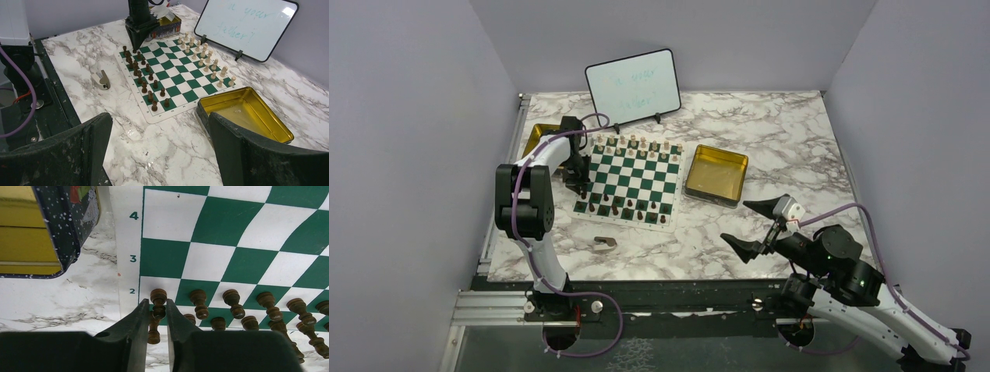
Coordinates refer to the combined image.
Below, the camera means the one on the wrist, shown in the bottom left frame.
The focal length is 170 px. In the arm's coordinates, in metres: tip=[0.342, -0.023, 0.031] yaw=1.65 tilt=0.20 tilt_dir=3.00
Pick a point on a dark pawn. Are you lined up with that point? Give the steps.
Dark pawn: at (158, 304)
Where the gripper would land: (157, 302)
Error right in the image ≈ 0.001 m
Error up in the image ≈ -0.002 m
Image right, in the arm's axes = (cos(yaw), sin(yaw)) = (cos(1.65), sin(1.65)) = (-0.079, 0.997)
Image up, in the arm's axes = (-sin(yaw), cos(yaw)) = (-0.997, -0.079)
Move = error right * image right + error up * image up = 0.001 * (-0.079, 0.997) + (-0.002) * (-0.997, -0.079) = (0.002, 0.001) m
Target = tip + move = (0.342, -0.023) + (0.002, 0.001) = (0.344, -0.022) m
Length of the move = sqrt(0.002^2 + 0.001^2) = 0.002 m
Lined up (within 0.02 m)? 0.002 < 0.02, so yes
